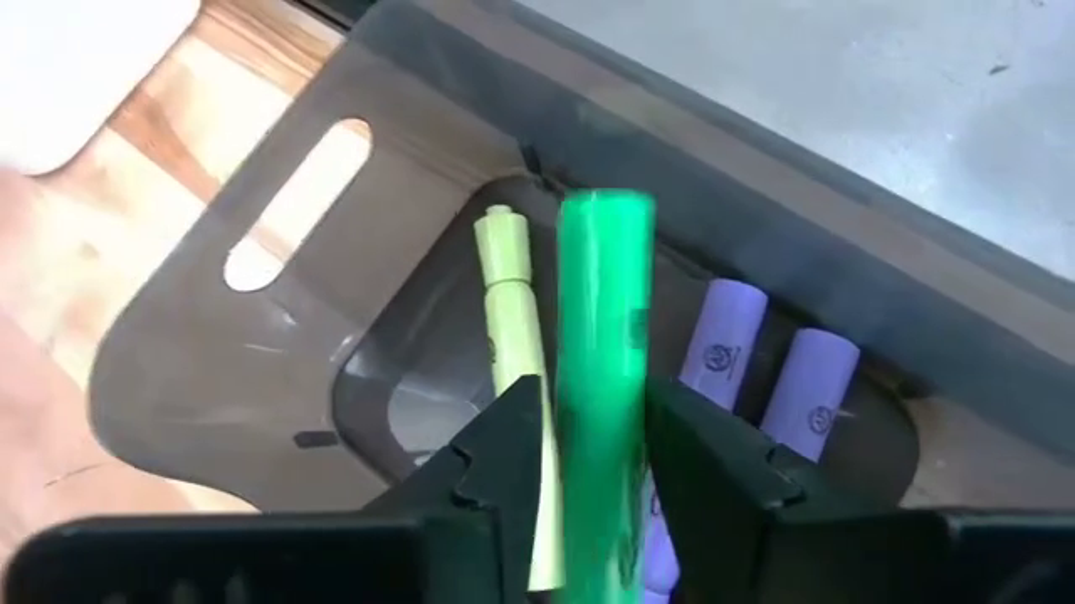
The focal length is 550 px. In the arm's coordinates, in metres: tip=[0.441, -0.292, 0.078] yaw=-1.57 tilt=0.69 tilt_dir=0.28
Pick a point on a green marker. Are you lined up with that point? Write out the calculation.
Green marker: at (600, 403)
Spot straight below the gripper: (600, 395)
Offset right in the picture: about 0.002 m
Offset up in the picture: about -0.003 m
Picture right, in the arm's axes = (cos(yaw), sin(yaw)) = (cos(-1.57), sin(-1.57)) = (0.001, -1.000)
Picture up, in the arm's axes = (-sin(yaw), cos(yaw)) = (1.000, 0.001)
Move = offset right * picture right + offset up * picture up = 0.002 * (0.001, -1.000) + (-0.003) * (1.000, 0.001) = (-0.003, -0.002) m
New position = tip + move = (0.441, -0.292) + (-0.003, -0.002) = (0.438, -0.294) m
Distance to move = sqrt((-0.003)^2 + (-0.002)^2) = 0.004 m
Lined up (within 0.02 m)? 0.004 < 0.02, so yes
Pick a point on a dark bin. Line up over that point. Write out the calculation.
Dark bin: at (252, 363)
Spot straight below the gripper: (600, 395)
Offset right in the picture: about -0.143 m
Offset up in the picture: about 0.024 m
Picture right, in the arm's axes = (cos(yaw), sin(yaw)) = (cos(-1.57), sin(-1.57)) = (0.001, -1.000)
Picture up, in the arm's axes = (-sin(yaw), cos(yaw)) = (1.000, 0.001)
Move = offset right * picture right + offset up * picture up = -0.143 * (0.001, -1.000) + 0.024 * (1.000, 0.001) = (0.024, 0.143) m
New position = tip + move = (0.441, -0.292) + (0.024, 0.143) = (0.465, -0.149) m
Distance to move = sqrt(0.024^2 + 0.143^2) = 0.145 m
Lined up before moving (within 0.02 m)? 0.145 >= 0.02, so no
